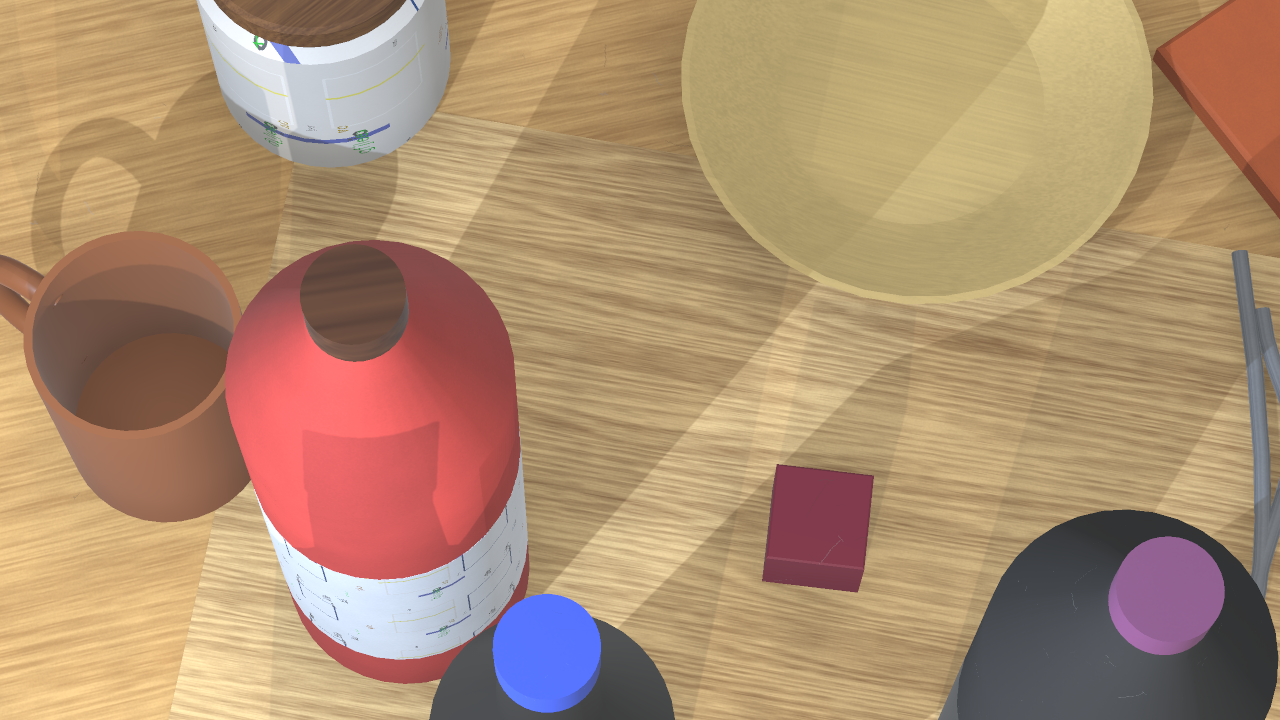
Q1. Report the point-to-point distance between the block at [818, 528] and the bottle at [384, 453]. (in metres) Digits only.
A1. 0.26

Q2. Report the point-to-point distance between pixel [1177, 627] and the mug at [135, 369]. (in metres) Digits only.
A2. 0.48

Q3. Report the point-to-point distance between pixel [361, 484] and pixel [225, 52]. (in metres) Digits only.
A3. 0.27

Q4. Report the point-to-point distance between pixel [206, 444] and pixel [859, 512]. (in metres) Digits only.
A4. 0.23

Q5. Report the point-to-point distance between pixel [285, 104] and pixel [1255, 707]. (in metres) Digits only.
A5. 0.44

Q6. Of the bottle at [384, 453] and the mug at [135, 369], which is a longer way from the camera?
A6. mug

